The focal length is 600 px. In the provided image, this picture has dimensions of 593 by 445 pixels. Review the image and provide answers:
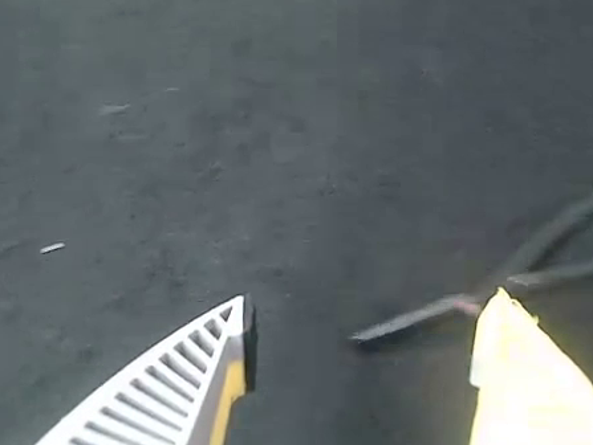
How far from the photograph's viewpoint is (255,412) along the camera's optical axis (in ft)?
0.542

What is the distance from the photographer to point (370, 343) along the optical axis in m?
0.172

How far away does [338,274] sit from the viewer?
0.590ft

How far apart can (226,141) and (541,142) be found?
0.335 ft

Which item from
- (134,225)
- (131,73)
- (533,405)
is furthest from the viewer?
(131,73)

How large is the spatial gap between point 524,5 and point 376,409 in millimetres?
152

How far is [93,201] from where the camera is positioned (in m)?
0.189

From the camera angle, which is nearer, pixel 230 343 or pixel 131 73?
pixel 230 343

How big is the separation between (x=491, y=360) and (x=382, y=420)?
0.220ft

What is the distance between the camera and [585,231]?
0.608 feet

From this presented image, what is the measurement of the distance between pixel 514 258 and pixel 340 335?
0.057 metres

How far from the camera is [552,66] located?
20.8cm

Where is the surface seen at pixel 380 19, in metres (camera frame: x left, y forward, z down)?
(-0.030, 0.216, -0.073)

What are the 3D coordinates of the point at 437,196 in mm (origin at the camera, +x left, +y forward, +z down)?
(-44, 190, -8)

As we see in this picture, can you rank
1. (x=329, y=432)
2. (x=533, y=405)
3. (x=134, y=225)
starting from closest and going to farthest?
(x=533, y=405)
(x=329, y=432)
(x=134, y=225)

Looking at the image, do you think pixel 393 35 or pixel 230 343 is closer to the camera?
pixel 230 343

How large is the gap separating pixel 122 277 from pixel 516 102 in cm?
13.9

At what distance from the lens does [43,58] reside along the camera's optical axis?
20.9 cm

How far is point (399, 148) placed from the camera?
19.6 centimetres

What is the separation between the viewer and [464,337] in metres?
0.173

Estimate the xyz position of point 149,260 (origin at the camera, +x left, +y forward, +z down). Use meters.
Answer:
(0.045, 0.182, 0.011)

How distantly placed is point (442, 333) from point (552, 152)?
7.1 centimetres

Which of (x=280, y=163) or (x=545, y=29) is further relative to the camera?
(x=545, y=29)
